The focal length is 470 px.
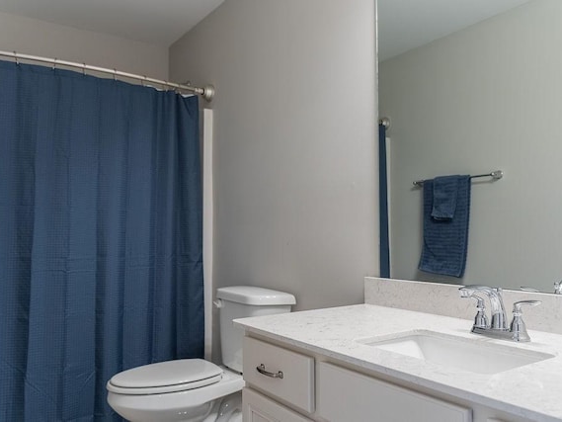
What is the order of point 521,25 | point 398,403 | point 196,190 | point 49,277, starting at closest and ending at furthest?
point 398,403
point 521,25
point 49,277
point 196,190

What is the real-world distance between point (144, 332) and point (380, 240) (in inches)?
54.5

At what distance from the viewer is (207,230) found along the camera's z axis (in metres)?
2.59

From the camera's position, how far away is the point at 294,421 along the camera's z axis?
1100 millimetres

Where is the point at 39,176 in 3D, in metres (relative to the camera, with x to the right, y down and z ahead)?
(-1.08, -0.15, 2.14)

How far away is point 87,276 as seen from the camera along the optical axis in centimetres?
223

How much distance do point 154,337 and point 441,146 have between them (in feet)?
5.61

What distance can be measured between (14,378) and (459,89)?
212 centimetres

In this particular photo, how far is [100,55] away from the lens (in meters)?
3.00

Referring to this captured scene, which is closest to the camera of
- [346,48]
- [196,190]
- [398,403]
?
[398,403]

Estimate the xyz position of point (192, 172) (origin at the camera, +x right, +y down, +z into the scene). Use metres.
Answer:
(-0.48, -0.21, 2.55)

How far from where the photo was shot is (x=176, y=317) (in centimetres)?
250

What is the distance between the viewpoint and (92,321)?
2.23m

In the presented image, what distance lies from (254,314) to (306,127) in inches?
31.0

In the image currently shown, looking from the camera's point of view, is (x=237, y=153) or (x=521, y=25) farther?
(x=237, y=153)

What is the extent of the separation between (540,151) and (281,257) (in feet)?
3.72

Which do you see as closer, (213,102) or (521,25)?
(521,25)

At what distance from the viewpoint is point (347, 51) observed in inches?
68.5

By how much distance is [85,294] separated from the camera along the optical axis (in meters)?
2.22

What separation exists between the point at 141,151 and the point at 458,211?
1632 millimetres

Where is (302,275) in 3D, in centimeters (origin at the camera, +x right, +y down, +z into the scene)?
(9, 26, 193)

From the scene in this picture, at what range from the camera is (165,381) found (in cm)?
178

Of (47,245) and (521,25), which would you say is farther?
(47,245)
